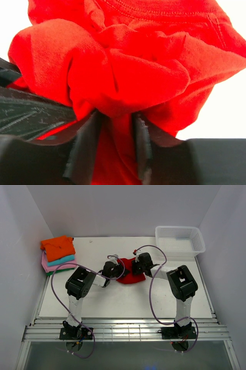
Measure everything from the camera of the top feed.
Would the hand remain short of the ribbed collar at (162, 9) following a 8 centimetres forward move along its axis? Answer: no
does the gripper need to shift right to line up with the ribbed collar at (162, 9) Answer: yes
